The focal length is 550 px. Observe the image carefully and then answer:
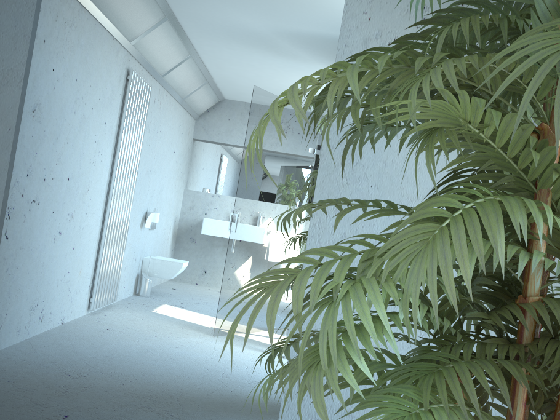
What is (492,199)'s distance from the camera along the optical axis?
0.71 meters

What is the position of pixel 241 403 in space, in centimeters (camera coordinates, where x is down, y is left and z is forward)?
(69, 14, 194)

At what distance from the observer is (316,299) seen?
0.68 metres

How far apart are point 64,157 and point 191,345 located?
2.68ft

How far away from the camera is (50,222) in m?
1.98

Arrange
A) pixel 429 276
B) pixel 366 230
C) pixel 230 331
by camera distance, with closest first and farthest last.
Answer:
pixel 429 276 < pixel 230 331 < pixel 366 230

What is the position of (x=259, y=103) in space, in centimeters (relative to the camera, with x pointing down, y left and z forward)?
(-39, 7, 197)

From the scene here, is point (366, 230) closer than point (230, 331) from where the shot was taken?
No

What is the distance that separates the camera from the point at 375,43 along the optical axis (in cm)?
194

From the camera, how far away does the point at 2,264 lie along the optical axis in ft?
6.51

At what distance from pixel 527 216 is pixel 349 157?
1.11 meters

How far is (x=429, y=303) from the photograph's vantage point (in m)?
0.87

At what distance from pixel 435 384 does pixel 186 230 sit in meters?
1.33

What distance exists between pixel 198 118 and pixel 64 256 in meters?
0.69

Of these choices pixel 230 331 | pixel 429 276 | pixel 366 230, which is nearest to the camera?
pixel 429 276

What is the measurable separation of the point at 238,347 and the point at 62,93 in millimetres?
1115

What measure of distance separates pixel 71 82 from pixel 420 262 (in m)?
1.70

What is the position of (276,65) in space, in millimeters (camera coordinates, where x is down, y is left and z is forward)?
(-520, 12, 1967)

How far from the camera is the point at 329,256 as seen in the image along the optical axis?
2.50ft

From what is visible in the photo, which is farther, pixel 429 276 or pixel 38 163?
pixel 38 163

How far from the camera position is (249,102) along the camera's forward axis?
197cm

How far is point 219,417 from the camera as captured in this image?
194cm

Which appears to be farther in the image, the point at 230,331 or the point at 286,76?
the point at 286,76
